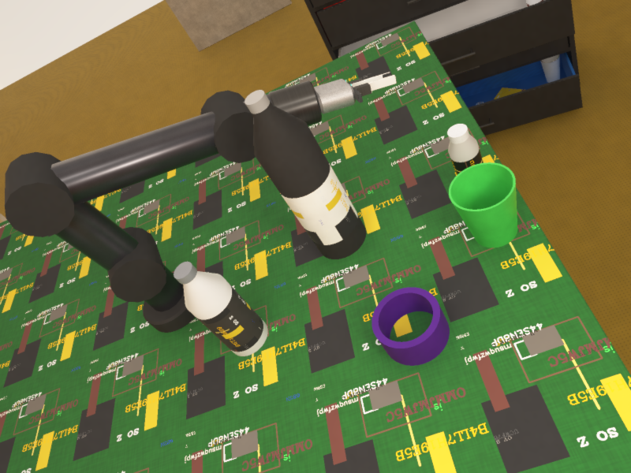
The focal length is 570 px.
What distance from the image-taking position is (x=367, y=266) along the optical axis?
90.7 cm

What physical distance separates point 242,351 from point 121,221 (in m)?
0.578

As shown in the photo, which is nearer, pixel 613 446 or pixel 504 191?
pixel 613 446

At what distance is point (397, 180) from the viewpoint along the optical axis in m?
1.003

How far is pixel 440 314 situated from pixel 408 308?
0.077 meters

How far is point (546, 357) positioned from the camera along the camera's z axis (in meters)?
0.693

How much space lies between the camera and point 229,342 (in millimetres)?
867

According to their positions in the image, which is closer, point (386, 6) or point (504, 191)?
point (504, 191)

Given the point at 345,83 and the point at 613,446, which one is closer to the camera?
the point at 613,446

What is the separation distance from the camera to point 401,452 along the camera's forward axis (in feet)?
2.277

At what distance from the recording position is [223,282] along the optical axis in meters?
0.823

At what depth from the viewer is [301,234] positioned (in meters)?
1.021

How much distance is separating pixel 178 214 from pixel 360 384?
0.629 m

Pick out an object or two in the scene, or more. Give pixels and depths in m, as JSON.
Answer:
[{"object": "cup", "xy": [485, 194], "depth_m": 0.837}, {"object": "bottle", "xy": [463, 148], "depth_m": 0.857}]

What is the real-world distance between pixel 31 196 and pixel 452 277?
23.56 inches

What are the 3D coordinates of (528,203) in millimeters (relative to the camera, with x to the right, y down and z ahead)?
(686, -106, 1826)

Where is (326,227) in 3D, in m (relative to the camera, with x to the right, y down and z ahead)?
(0.018, -0.014, 0.886)

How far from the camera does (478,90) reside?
7.331 feet
